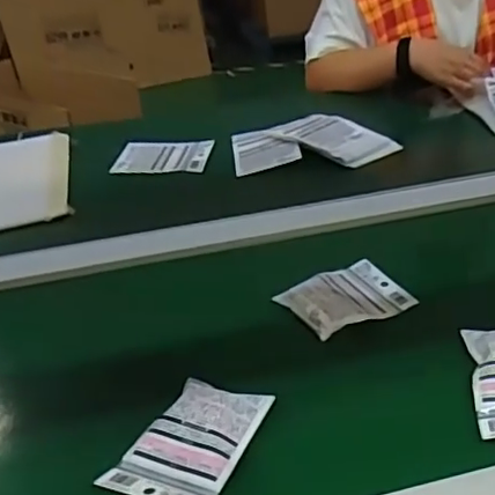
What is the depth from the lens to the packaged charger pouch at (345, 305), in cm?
71.2
